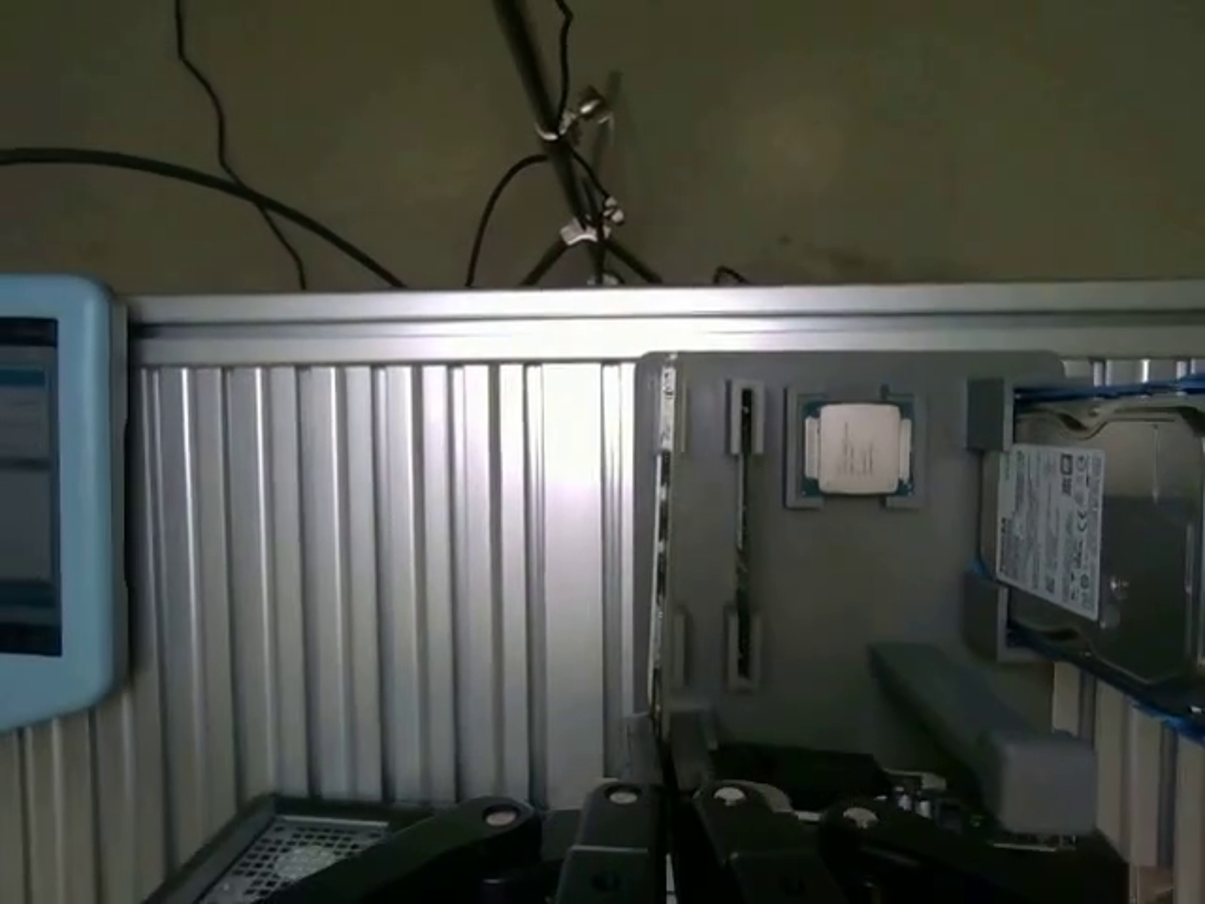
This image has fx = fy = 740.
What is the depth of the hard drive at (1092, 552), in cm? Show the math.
Real size ≈ 10.3 cm
Opposite edges: (1092, 388), (1092, 671)
Size in the image = 671 - 388 = 283 px
Distance from the camera = focal length × real size / size in the image = 740 × 10.3 / 283 = 26.9 cm
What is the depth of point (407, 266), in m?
1.229
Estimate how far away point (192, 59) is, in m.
1.257
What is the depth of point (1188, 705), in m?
0.221
